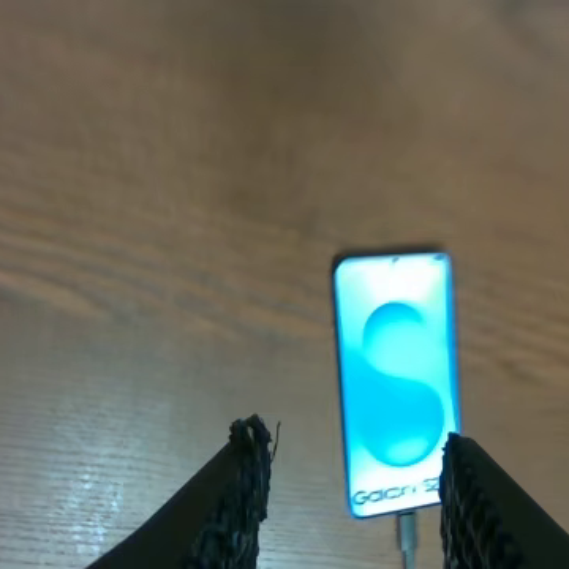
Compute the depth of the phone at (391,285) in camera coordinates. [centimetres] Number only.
31.5
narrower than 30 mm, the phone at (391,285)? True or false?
false
